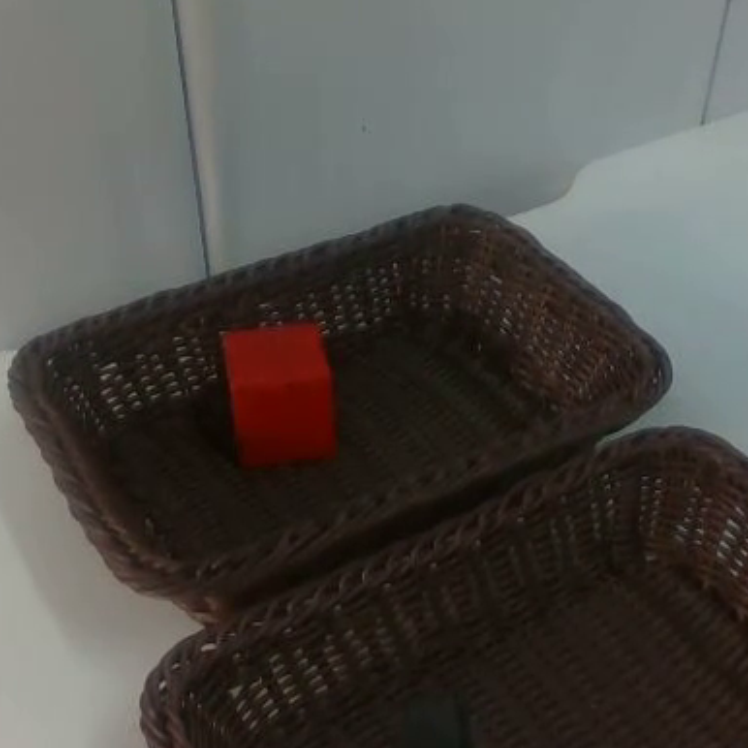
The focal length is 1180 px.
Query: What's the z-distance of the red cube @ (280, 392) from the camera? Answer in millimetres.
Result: Approximately 570 mm.
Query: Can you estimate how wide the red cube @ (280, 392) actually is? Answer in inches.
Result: Approximately 2.0 in.
